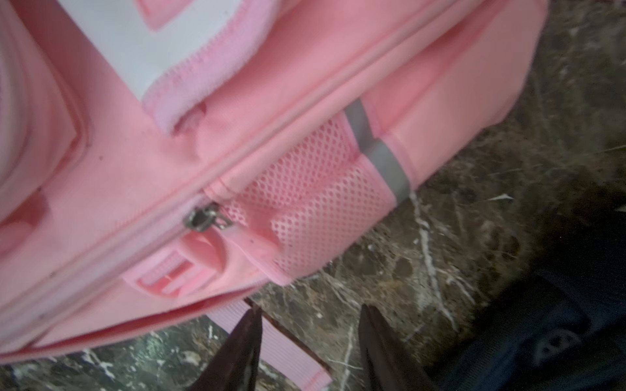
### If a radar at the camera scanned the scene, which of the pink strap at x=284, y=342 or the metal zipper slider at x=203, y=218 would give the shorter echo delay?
the metal zipper slider

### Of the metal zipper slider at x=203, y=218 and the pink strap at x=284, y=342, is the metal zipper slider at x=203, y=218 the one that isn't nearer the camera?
no

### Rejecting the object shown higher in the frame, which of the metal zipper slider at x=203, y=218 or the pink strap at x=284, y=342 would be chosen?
the pink strap

